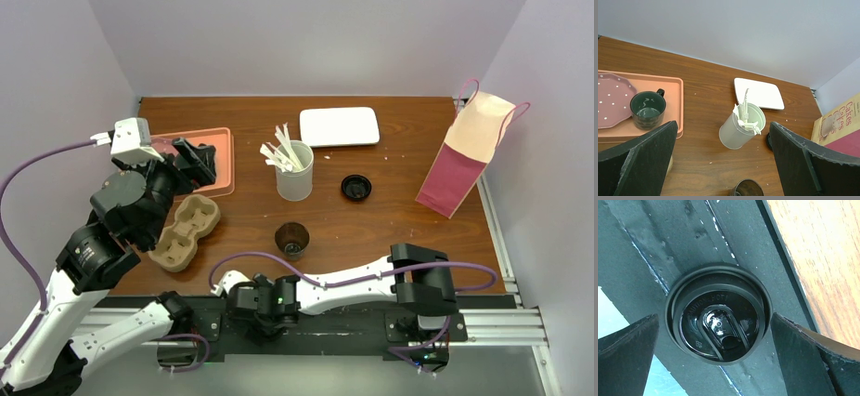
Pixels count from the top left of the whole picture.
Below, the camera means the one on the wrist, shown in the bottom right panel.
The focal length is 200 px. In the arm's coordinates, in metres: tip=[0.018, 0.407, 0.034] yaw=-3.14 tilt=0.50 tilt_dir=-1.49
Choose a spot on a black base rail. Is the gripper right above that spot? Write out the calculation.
Black base rail: pixel (651, 229)
Spot straight below the gripper: (714, 317)
Gap right in the picture ~ -0.047 m
Gap up in the picture ~ 0.062 m
Picture right, in the arm's axes = (cos(yaw), sin(yaw)) = (cos(-3.14), sin(-3.14)) = (-1.000, -0.002)
Picture up, in the arm's axes = (-sin(yaw), cos(yaw)) = (0.002, -1.000)
Move = gap right * picture right + gap up * picture up = -0.047 * (-1.000, -0.002) + 0.062 * (0.002, -1.000) = (0.047, -0.062) m
Target = tip + move = (0.018, 0.407) + (0.047, -0.062) = (0.065, 0.345) m
Length of the move = sqrt(0.047**2 + (-0.062)**2) = 0.078 m
Lined up (within 0.02 m)? 0.078 >= 0.02, so no
